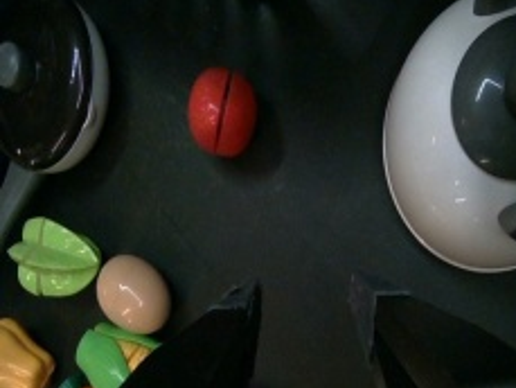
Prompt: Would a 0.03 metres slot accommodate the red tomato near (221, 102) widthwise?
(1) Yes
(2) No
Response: 2

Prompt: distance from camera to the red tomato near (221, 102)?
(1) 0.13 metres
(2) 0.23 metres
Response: 2

